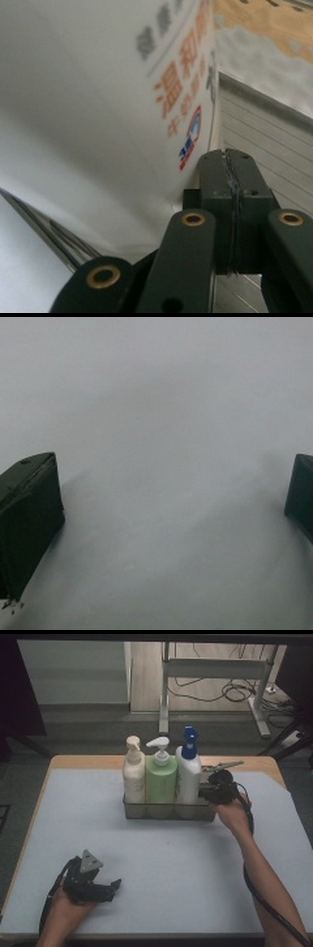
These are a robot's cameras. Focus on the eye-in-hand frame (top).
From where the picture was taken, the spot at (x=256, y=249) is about 0.076 m away.
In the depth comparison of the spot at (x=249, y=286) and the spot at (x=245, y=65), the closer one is the spot at (x=249, y=286).
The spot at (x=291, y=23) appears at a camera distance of 0.141 m.
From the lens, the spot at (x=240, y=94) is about 0.201 m away.
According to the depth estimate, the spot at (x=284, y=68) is 0.167 m from the camera.
